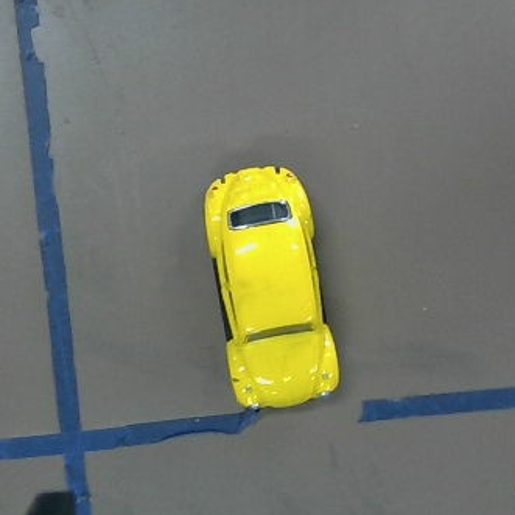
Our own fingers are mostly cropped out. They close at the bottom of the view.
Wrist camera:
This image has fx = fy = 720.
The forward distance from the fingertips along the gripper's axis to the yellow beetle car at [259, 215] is one hundred fifty millimetres.
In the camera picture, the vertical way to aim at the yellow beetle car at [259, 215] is up.
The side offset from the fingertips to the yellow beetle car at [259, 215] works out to five millimetres left.
